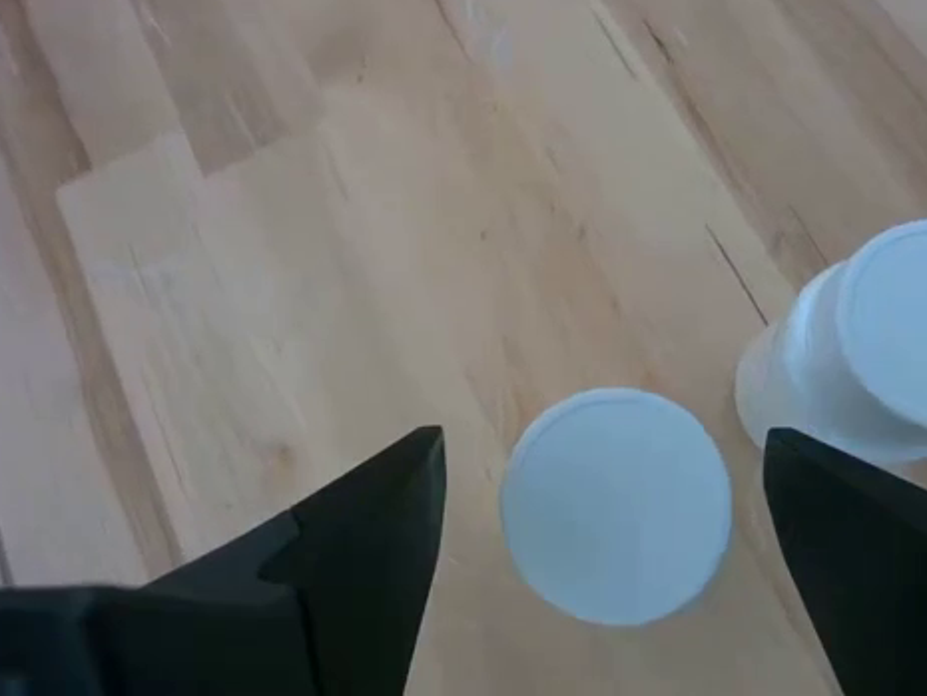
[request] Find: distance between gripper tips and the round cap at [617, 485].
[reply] Roughly 9 millimeters
